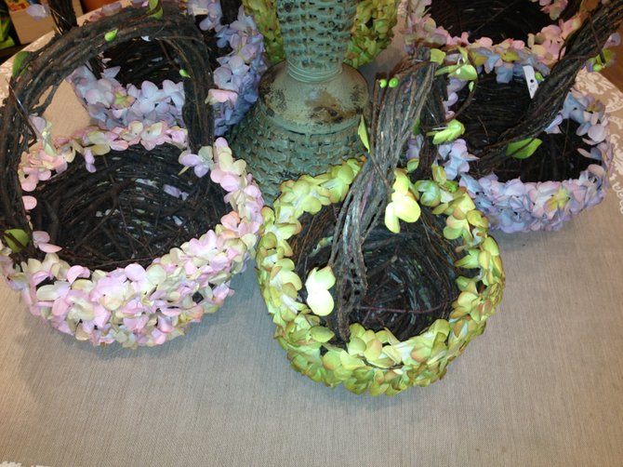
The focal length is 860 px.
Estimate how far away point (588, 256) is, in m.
0.822
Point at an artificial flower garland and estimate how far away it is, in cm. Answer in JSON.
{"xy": [370, 345], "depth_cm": 63.8}
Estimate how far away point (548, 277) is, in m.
0.805
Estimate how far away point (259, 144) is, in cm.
81.7
